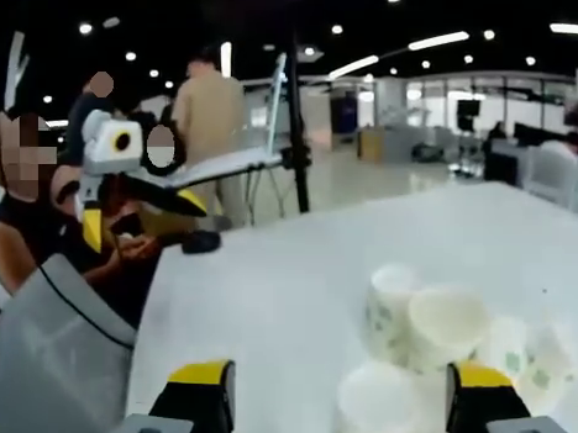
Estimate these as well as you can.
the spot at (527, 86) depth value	287cm
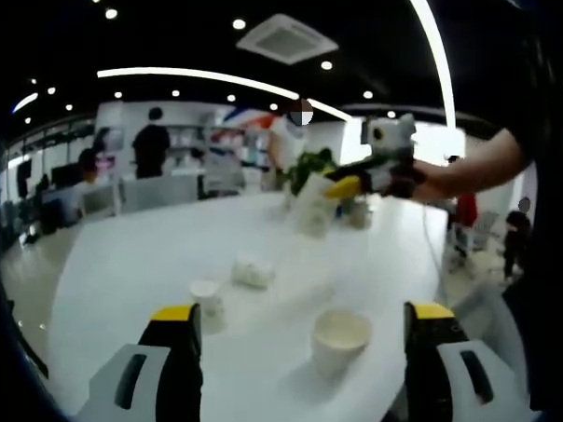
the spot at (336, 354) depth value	18cm
